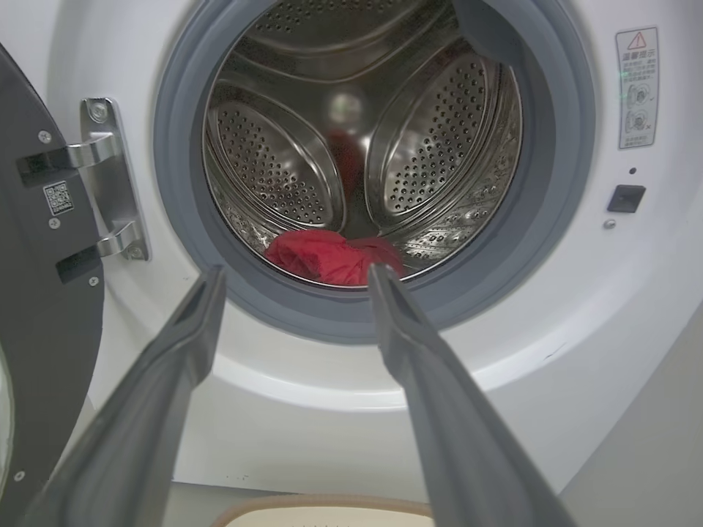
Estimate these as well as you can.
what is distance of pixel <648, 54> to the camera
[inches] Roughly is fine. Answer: ~10 in
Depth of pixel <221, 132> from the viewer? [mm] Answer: ~641 mm
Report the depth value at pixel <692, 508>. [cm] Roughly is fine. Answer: ~58 cm
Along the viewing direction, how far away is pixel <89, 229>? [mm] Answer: ~250 mm
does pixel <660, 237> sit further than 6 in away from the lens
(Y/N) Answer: Y
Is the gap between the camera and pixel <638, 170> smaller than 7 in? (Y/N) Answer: N
